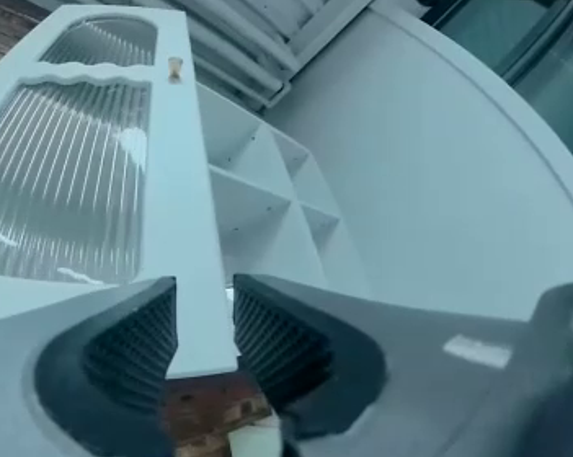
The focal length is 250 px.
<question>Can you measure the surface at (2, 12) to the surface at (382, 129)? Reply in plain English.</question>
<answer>The surface at (2, 12) and the surface at (382, 129) are 1.80 m apart.</answer>
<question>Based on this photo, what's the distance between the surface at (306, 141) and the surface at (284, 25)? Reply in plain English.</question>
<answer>The surface at (284, 25) lies at a distance from the surface at (306, 141) of about 0.83 m.</answer>
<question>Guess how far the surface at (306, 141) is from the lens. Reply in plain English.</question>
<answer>Relative to the camera, the surface at (306, 141) sits at a depth of 1.46 m.</answer>
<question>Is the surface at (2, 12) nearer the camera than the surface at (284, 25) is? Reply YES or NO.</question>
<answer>YES.</answer>
